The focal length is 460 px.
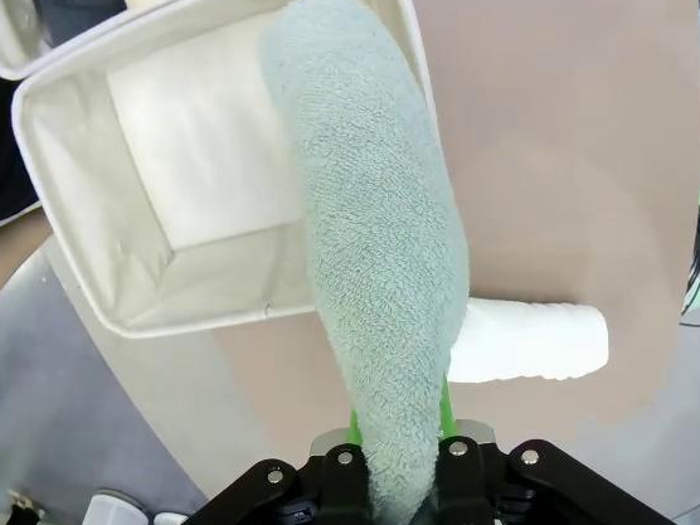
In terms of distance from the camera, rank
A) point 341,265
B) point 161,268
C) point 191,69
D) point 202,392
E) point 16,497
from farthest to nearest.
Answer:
point 16,497 > point 202,392 > point 161,268 > point 191,69 > point 341,265

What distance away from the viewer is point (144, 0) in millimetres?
271

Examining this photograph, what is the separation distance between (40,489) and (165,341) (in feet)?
6.972

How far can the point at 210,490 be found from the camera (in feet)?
7.151

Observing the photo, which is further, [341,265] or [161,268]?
[161,268]

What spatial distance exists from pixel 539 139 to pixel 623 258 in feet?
0.611

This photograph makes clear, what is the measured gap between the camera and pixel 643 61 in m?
0.351

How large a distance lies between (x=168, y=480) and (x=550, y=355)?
241.4 cm

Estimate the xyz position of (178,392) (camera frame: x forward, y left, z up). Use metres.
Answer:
(1.795, 0.732, -0.548)

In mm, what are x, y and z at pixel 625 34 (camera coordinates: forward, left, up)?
(341, -261, 219)

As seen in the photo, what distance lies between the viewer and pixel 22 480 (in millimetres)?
2411

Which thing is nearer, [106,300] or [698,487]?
[106,300]

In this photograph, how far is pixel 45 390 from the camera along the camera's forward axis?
189.5cm

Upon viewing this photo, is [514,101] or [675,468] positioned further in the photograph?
[675,468]

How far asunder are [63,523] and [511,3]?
13.391 ft

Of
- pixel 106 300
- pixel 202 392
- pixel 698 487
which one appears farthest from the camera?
pixel 698 487

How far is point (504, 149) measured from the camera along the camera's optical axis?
40.6 cm

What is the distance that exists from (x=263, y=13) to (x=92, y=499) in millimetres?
2983

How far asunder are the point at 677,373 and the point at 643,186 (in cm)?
177.1

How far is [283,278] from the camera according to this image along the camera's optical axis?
0.371 metres

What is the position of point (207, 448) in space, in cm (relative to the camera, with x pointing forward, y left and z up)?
(198.7, 68.6, -88.7)

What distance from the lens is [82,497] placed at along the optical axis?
2.408 metres

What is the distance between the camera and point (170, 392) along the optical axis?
180.1 cm
